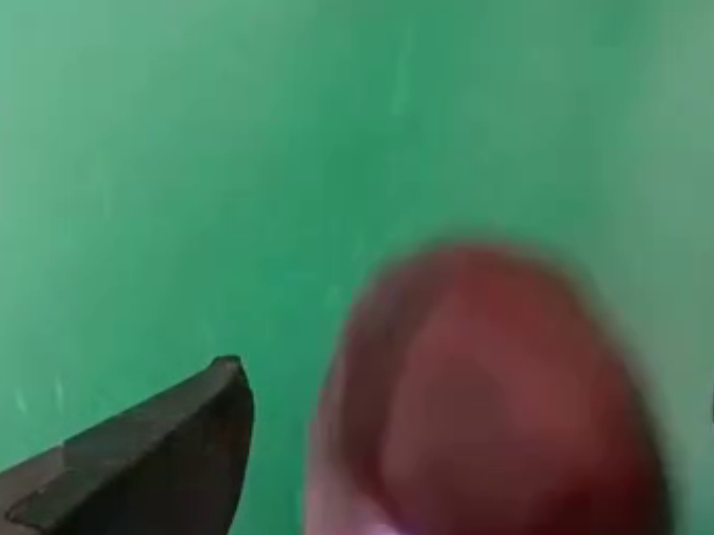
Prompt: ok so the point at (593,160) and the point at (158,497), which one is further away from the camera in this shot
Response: The point at (593,160)

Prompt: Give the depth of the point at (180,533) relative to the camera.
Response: 3.3 inches

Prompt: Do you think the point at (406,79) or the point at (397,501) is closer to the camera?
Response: The point at (397,501)

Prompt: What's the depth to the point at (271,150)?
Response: 7.8 inches

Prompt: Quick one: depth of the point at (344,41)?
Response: 8.2 inches

